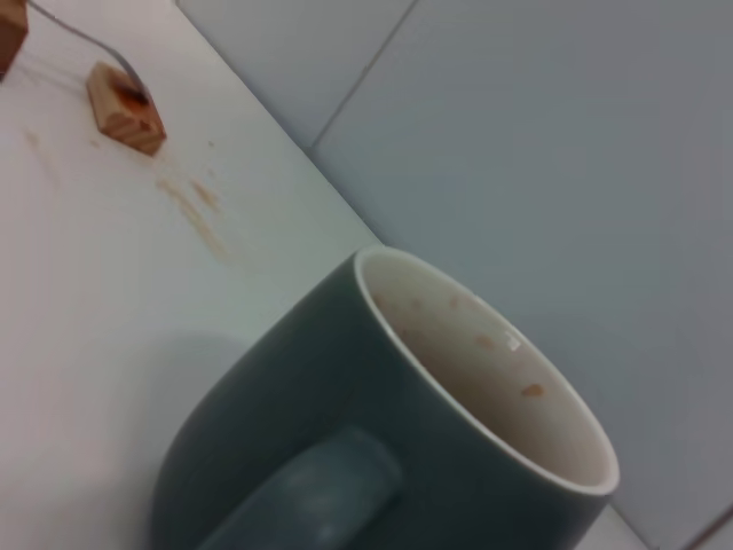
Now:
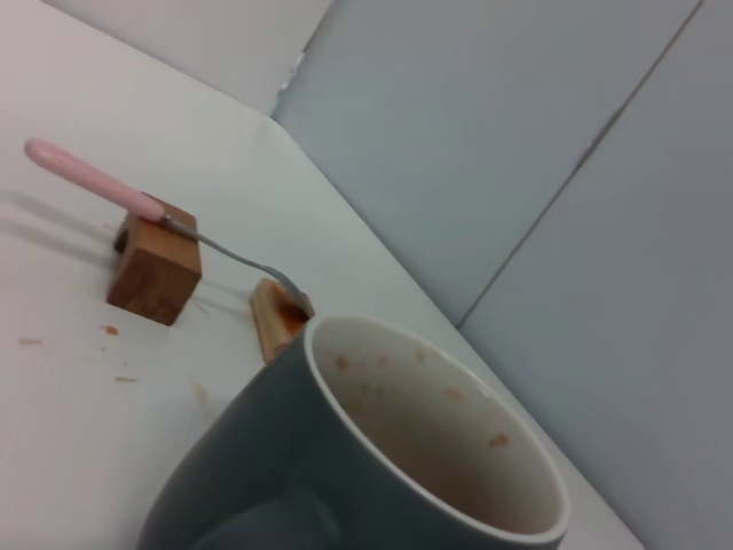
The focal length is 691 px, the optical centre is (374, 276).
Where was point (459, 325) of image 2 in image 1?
[310, 151]
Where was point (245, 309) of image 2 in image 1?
[80, 89]
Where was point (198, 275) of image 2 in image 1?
[25, 30]
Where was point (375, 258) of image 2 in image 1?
[225, 82]
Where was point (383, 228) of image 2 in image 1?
[236, 57]
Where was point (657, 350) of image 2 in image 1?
[474, 157]
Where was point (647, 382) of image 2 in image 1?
[464, 186]
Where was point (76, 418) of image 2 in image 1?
out of view
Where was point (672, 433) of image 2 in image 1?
[480, 228]
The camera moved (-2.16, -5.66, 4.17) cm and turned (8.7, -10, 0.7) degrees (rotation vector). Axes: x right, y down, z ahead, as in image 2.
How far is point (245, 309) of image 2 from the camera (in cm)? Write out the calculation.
Match in image 1: (80, 89)
Lens distortion: small
Corrected for the turn = (80, 89) rotated by (-8.7, 10, -0.7) degrees = (218, 208)
Parallax in y = 208 − 309 = -101 px
Pixels from centre = 208 − 276 = -68 px
Depth = (focal length × move down − pixels from centre × move ahead) ÷ parallax = (691 × (-5.66) − (-68) × 4.17) ÷ (-101) = (-3911.06 − (-283.56)) ÷ (-101) = -3627.5 ÷ (-101) = 35.9 cm
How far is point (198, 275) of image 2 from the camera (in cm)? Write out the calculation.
Match in image 1: (25, 30)
Lens distortion: small
Corrected for the turn = (25, 30) rotated by (-8.7, 10, -0.7) degrees = (174, 158)
Parallax in y = 158 − 275 = -117 px
Pixels from centre = 158 − 276 = -118 px
Depth = (focal length × move down − pixels from centre × move ahead) ÷ parallax = (691 × (-5.66) − (-118) × 4.17) ÷ (-117) = (-3911.06 − (-492.06)) ÷ (-117) = -3419 ÷ (-117) = 29.2 cm
